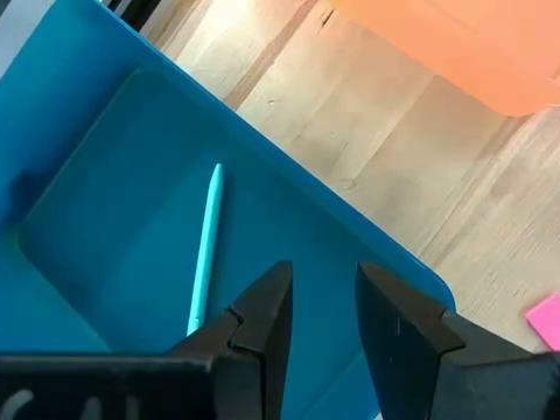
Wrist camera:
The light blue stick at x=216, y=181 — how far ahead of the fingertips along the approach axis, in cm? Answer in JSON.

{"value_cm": 13.4}

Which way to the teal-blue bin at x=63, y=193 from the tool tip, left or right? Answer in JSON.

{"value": "left"}

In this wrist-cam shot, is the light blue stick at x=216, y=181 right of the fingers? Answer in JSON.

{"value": false}

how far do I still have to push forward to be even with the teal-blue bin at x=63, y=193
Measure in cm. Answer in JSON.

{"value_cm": 16.0}

